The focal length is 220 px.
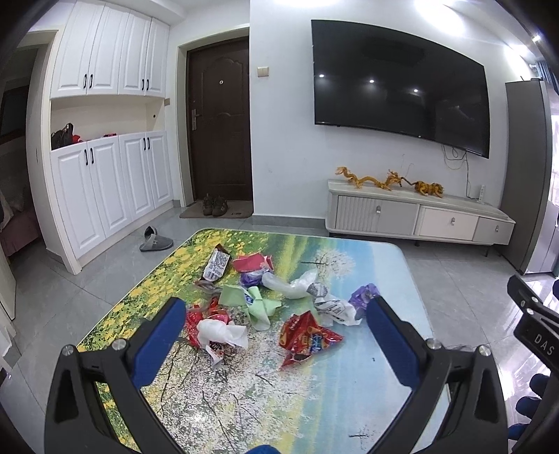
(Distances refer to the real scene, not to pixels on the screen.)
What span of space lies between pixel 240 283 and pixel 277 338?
0.150 metres

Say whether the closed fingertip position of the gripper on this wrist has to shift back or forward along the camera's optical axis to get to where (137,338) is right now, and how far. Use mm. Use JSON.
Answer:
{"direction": "back", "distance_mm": 65}

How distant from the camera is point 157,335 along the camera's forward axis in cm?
7.3

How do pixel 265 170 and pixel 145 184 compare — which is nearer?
pixel 265 170

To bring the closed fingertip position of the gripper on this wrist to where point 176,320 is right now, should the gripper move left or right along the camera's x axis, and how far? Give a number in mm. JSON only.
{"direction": "left", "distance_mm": 49}

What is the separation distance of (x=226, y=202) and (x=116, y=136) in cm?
140.1

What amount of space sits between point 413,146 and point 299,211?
1.050 m

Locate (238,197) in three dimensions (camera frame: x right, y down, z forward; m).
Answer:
(-0.430, -0.434, 2.396)

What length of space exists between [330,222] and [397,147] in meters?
0.783

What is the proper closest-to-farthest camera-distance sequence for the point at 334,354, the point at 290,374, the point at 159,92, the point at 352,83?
the point at 290,374
the point at 334,354
the point at 352,83
the point at 159,92

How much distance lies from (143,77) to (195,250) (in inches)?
84.11

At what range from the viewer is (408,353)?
6.2 cm

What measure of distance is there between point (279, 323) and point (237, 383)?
120mm

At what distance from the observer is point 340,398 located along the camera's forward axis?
0.194m

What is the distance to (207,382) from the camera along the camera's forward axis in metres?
0.217

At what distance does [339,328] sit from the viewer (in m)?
0.300

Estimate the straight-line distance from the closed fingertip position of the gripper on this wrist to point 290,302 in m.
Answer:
0.244

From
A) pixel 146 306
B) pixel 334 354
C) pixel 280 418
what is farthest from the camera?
pixel 146 306

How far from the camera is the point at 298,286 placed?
0.355 m

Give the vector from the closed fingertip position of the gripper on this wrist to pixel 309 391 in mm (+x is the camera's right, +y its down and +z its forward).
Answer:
(40, 154, 77)

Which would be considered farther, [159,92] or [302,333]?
[159,92]

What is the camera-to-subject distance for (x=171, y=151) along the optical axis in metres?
2.071

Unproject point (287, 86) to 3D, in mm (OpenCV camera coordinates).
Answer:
(81, -1083, 1282)

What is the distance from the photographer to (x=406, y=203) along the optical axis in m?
1.201

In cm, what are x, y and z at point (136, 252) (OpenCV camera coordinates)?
(-108.0, 13.2, 139.9)

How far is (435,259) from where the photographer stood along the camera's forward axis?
1.241m

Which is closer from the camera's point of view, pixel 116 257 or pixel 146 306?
pixel 146 306
